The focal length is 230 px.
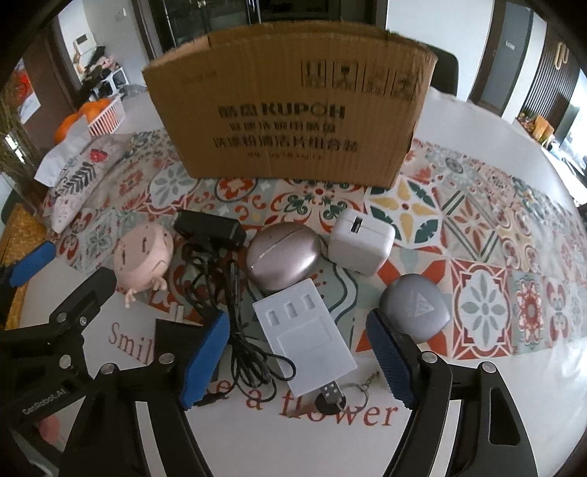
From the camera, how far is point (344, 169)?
0.20m

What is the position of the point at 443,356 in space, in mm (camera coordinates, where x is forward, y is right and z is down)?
(145, 122, 86)

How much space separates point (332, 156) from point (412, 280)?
0.413 feet

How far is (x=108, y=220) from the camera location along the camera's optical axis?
0.23 m

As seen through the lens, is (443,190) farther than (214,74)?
Yes

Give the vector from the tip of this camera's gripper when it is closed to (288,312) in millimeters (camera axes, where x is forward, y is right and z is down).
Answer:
(27, -7, 5)

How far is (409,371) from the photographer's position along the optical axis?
0.212 ft

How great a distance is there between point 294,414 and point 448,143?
401mm

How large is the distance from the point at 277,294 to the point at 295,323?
0.083 ft

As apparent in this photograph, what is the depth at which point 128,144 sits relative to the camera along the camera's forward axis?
0.961ft

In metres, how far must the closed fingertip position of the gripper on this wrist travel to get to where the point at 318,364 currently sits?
0.04

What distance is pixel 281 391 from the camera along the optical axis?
0.14 metres

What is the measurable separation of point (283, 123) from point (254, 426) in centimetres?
24.0

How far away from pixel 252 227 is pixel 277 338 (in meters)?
0.11

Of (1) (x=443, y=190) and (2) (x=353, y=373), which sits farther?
(1) (x=443, y=190)

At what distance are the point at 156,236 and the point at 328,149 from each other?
16.9 centimetres

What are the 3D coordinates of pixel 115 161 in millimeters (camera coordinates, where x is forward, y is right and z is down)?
(288, -330, -165)

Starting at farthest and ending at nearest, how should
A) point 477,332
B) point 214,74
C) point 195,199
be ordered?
1. point 195,199
2. point 477,332
3. point 214,74

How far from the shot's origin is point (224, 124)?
167 millimetres

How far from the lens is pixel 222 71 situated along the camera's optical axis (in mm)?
119

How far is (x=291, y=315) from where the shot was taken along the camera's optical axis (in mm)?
155

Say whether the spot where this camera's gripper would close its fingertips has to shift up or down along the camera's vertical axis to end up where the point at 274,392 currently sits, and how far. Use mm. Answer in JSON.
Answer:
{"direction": "down", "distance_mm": 65}

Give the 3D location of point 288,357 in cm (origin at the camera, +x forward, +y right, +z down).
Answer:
(14.2, -0.6, 7.1)

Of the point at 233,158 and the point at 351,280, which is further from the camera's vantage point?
the point at 233,158

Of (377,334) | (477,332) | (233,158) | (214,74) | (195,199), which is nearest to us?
(377,334)

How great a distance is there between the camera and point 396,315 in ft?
0.47

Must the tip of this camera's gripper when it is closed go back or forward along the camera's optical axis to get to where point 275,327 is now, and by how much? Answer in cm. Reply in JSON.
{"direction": "forward", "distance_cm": 2.2}
